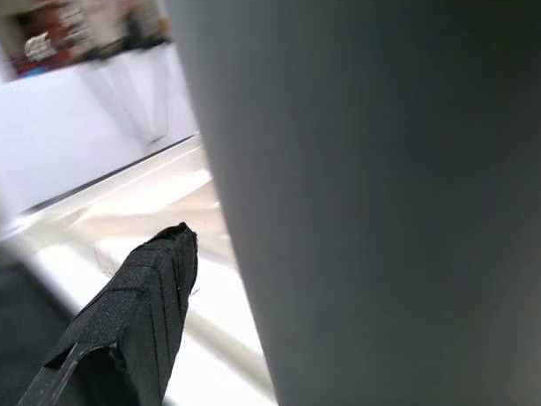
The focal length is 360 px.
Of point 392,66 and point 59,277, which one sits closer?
point 392,66

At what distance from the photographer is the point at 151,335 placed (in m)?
0.069

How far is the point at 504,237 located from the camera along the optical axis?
4.3 centimetres

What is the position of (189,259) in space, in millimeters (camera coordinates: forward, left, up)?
(99, 23, -16)

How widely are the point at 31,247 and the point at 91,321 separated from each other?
38.4cm

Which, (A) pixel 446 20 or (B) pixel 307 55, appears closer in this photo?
(A) pixel 446 20

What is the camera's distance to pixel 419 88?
3.8 cm

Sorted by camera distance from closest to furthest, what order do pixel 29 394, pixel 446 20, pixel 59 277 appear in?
pixel 446 20 → pixel 29 394 → pixel 59 277

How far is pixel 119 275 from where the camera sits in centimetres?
7.6

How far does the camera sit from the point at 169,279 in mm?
81

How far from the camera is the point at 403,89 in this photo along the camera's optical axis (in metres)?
0.038

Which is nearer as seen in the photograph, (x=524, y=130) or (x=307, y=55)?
(x=524, y=130)

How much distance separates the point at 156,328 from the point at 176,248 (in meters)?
0.023

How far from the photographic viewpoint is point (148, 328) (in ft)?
0.224

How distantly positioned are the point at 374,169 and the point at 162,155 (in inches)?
21.01

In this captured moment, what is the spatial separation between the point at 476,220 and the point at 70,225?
0.431 metres

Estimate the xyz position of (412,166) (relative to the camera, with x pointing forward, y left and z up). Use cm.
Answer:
(4.1, -1.7, 0.4)

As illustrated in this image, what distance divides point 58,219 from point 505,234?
452mm

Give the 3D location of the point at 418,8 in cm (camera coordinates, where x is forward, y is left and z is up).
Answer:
(3.6, -1.5, 2.0)

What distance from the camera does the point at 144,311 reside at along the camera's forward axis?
0.068 m

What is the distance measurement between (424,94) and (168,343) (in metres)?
0.069

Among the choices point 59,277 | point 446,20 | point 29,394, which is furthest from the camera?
point 59,277

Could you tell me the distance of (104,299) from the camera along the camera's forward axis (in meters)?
0.069
